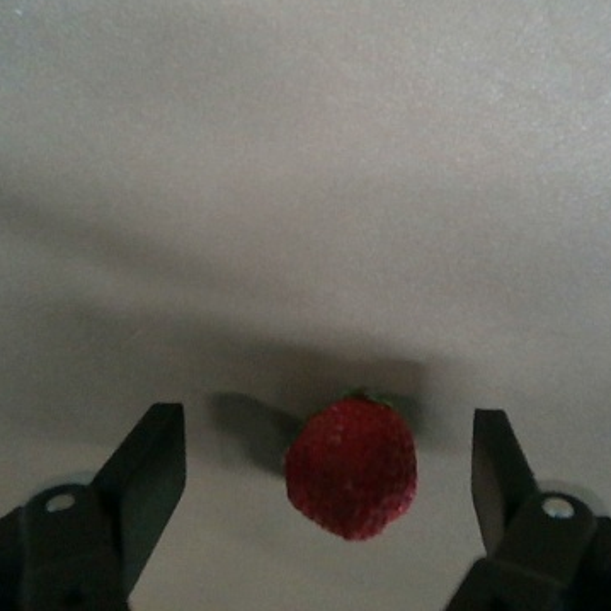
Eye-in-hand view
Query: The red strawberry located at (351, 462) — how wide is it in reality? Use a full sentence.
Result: From the image, the width of the red strawberry located at (351, 462) is estimated at 3 centimeters.
